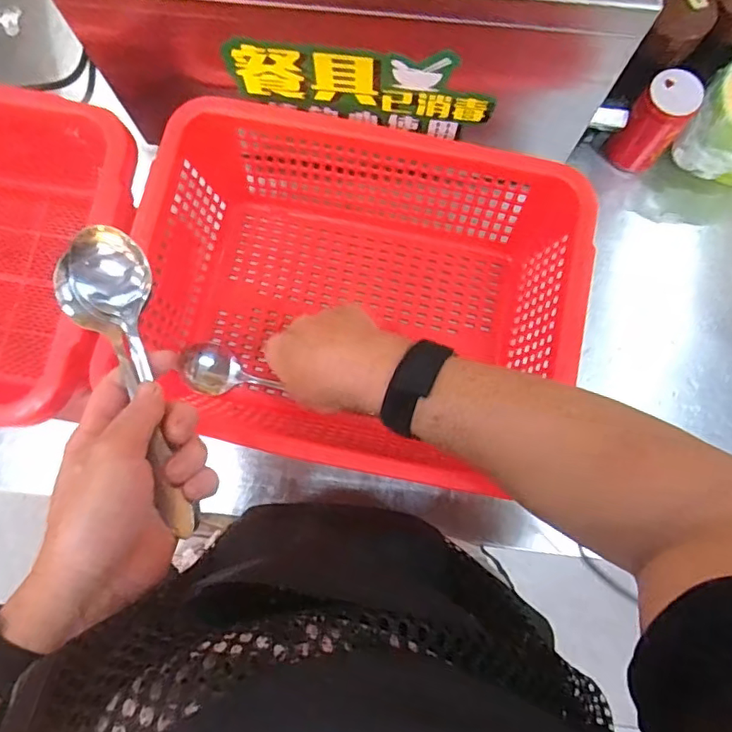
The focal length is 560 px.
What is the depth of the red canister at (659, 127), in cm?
51.1
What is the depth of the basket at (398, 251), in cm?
47.1
